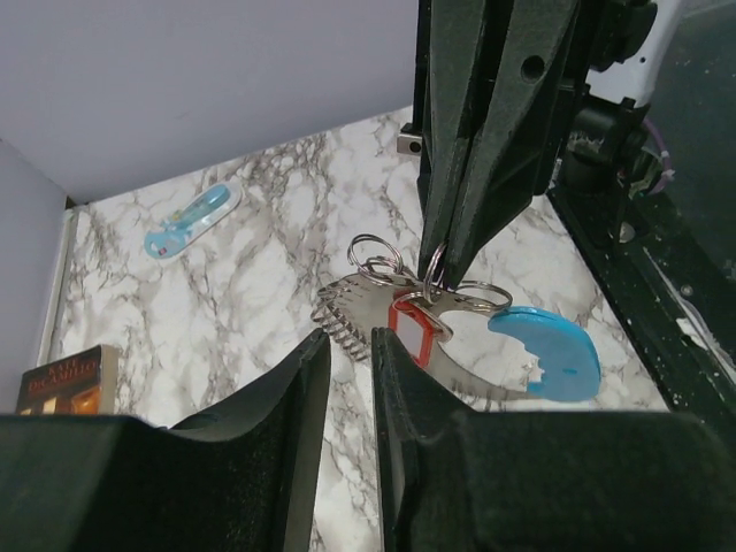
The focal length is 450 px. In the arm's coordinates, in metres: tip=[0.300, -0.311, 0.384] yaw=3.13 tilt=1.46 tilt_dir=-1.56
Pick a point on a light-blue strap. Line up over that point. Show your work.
Light-blue strap: pixel (547, 352)
Going straight down, the gripper lands at: (435, 497)
Gap right in the image ≈ 0.074 m
Gap up in the image ≈ 0.016 m
Image right, in the arm's axes = (cos(yaw), sin(yaw)) = (cos(3.13), sin(3.13)) = (-1.000, 0.012)
Image up, in the arm's axes = (-sin(yaw), cos(yaw)) = (-0.012, -1.000)
Move = gap right · image right + gap up · image up = 0.074 · (-1.000, 0.012) + 0.016 · (-0.012, -1.000) = (-0.074, -0.015) m
New position = tip + move = (0.300, -0.311) + (-0.074, -0.015) = (0.226, -0.326) m
Length of the move = √((-0.074)² + (-0.015)²) = 0.076 m
Lined up to begin with (within 0.02 m)? 0.076 ≥ 0.02, so no
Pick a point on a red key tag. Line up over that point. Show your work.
Red key tag: pixel (411, 329)
Going straight down, the gripper lands at: (435, 497)
Gap right in the image ≈ 0.017 m, ignoring height (the point only appears left of the landing spot because of the viewpoint)
Gap up in the image ≈ 0.017 m
Image right, in the arm's axes = (cos(yaw), sin(yaw)) = (cos(3.13), sin(3.13)) = (-1.000, 0.012)
Image up, in the arm's axes = (-sin(yaw), cos(yaw)) = (-0.012, -1.000)
Move = gap right · image right + gap up · image up = 0.017 · (-1.000, 0.012) + 0.017 · (-0.012, -1.000) = (-0.017, -0.017) m
New position = tip + move = (0.300, -0.311) + (-0.017, -0.017) = (0.283, -0.328) m
Length of the move = √((-0.017)² + (-0.017)²) = 0.024 m
Lined up to begin with (within 0.02 m)? 0.024 ≥ 0.02, so no
